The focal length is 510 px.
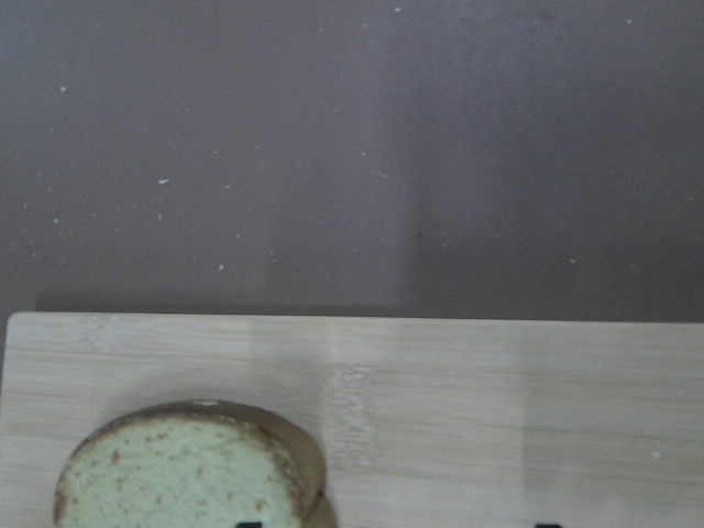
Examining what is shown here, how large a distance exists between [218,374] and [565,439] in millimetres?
130

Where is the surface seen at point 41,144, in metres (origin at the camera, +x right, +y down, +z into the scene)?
(-0.161, -0.061, 0.261)

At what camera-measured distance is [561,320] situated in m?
0.188

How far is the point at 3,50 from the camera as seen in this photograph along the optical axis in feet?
0.905

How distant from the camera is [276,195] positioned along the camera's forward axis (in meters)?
0.224

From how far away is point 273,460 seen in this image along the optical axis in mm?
174

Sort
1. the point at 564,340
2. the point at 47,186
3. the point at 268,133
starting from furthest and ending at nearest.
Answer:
1. the point at 47,186
2. the point at 268,133
3. the point at 564,340

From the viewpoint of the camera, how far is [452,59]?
0.693 feet

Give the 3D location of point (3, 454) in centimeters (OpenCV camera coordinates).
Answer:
(-15.4, 8.5, 22.3)

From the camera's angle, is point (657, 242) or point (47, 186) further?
point (47, 186)

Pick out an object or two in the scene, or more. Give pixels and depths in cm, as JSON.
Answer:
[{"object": "slice", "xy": [182, 469], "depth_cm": 18.2}]

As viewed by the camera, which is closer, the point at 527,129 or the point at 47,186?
the point at 527,129

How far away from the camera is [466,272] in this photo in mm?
199

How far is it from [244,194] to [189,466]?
11.4cm

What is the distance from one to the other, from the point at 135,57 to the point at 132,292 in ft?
0.383

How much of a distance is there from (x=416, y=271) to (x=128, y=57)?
180 millimetres

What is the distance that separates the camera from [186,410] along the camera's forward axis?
186 millimetres

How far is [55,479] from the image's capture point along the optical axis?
0.215 meters
